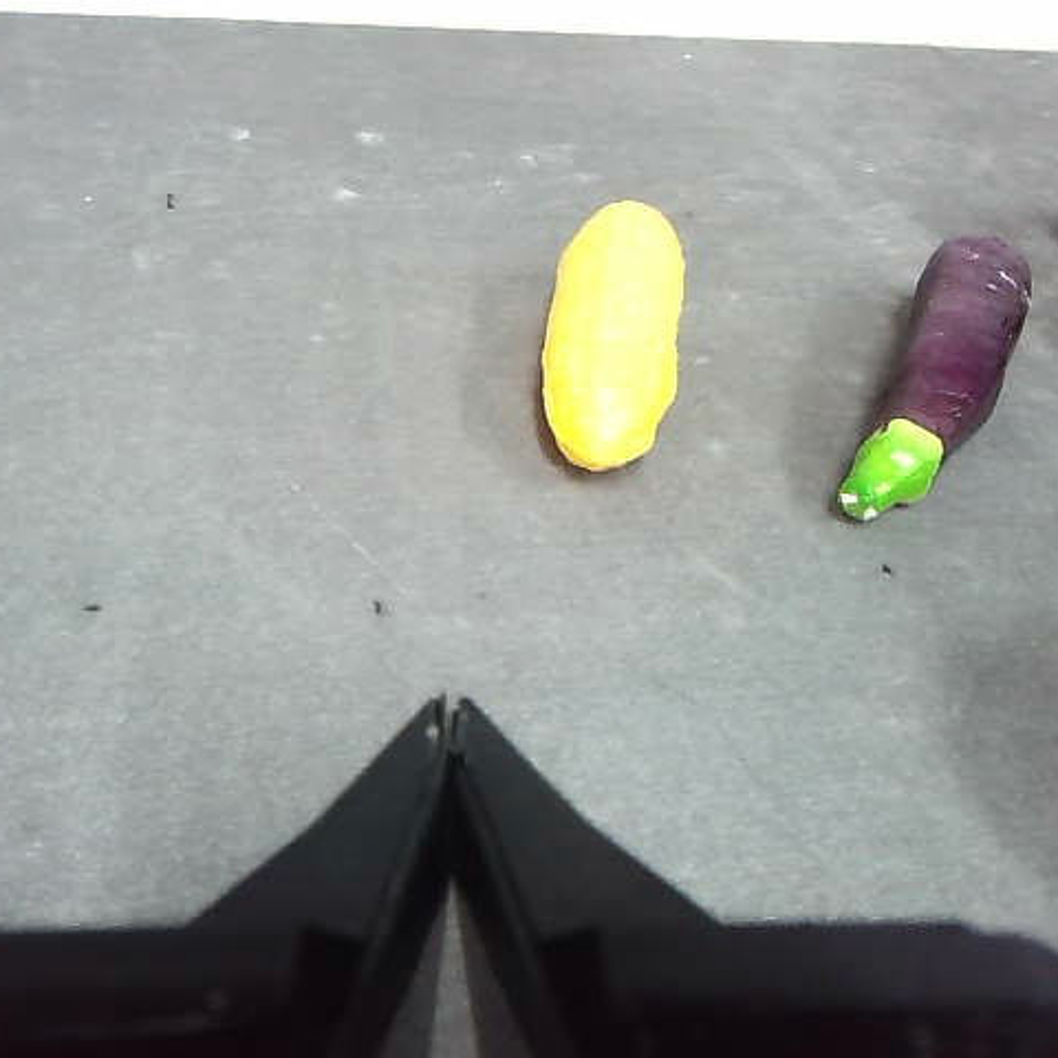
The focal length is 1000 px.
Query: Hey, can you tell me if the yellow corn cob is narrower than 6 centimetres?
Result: yes
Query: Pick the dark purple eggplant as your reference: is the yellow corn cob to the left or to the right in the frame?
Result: left
